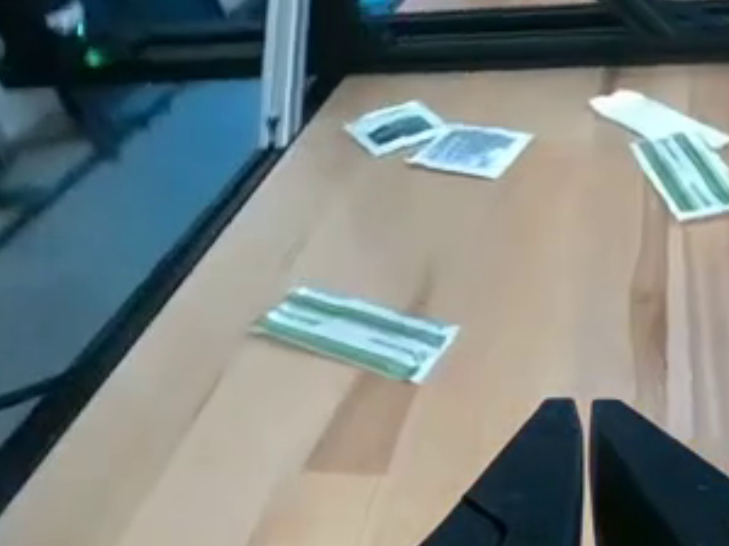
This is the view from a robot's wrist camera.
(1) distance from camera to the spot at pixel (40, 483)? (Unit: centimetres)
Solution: 30.9 centimetres
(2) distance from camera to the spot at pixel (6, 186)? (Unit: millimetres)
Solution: 2645 millimetres
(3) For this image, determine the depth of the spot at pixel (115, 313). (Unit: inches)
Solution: 15.3 inches
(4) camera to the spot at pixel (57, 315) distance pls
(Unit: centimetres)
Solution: 40.6 centimetres
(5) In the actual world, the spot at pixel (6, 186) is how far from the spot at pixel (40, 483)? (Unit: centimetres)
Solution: 254.4 centimetres
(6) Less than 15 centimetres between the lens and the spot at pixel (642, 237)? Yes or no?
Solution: No
